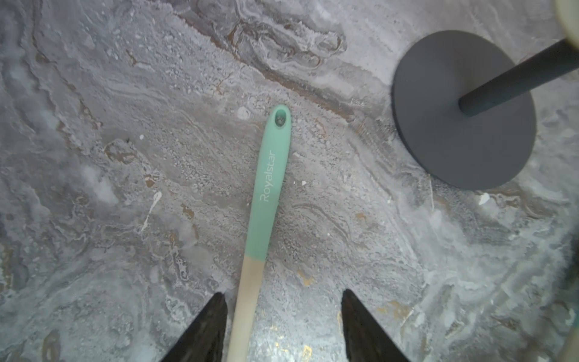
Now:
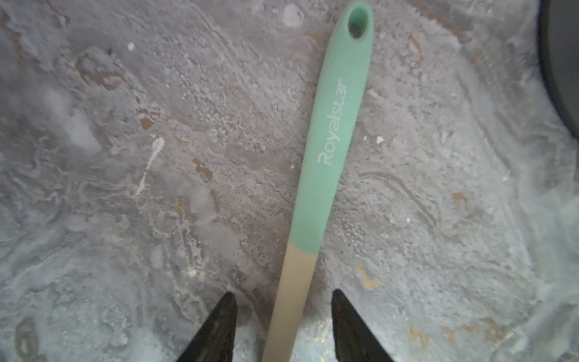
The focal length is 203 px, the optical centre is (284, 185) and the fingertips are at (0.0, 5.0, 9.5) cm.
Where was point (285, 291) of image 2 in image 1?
[243, 288]
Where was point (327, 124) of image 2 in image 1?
[265, 177]
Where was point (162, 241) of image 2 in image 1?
[158, 262]
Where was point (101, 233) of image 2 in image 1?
[114, 260]
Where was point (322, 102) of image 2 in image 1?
[261, 163]
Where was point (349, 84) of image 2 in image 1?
[277, 153]
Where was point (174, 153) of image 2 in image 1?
[168, 201]
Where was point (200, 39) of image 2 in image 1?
[186, 130]
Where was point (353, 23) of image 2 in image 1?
[277, 118]
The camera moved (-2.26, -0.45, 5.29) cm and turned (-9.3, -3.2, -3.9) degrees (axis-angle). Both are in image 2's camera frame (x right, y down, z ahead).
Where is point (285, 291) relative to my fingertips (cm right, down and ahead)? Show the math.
Match in image 1: (243, 288)
Lens distortion: small
Corrected for the turn = (243, 288) rotated by (9.3, 3.2, 3.9) degrees = (252, 246)
Parallax in y = 246 - 291 = -45 px
Pixels from centre = 246 - 185 = 61 px
Depth = (focal length * move down - pixels from centre * move ahead) / parallax = (203 * (-0.45) - 61 * 5.29) / (-45) = (-91.35 - 322.69) / (-45) = -414.04 / (-45) = 9.2 cm
Right of the camera ~ 0.0 cm
Down from the camera ~ 4.5 cm
Offset = (right, down, depth) - fingertips = (0.0, 4.5, 9.2) - (0.0, 5.0, 9.5) = (0.0, -0.5, -0.3) cm
Would the fingertips close on that exact spot? yes
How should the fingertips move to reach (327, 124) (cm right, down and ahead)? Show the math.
Match in image 1: (265, 177)
Lens distortion: small
Corrected for the turn = (265, 177) rotated by (9.3, 3.2, 3.9) degrees = (278, 143)
Parallax in x = 278 - 327 = -49 px
Pixels from centre = 278 - 284 = -6 px
Depth = (focal length * move right - pixels from centre * move ahead) / parallax = (203 * (-2.26) - (-6) * 5.29) / (-49) = (-458.78 - (-31.74)) / (-49) = -427.04 / (-49) = 8.7 cm
Right of the camera = (x - centre x) * depth / focal length = (327 - 284) * 8.7 / 203 = 1.8 cm
Down from the camera = (y - centre y) * depth / focal length = (124 - 185) * 8.7 / 203 = -2.6 cm
Offset = (right, down, depth) - fingertips = (1.8, -2.6, 8.7) - (0.0, 5.0, 9.5) = (1.8, -7.6, -0.8) cm
Would the fingertips close on that exact spot? no
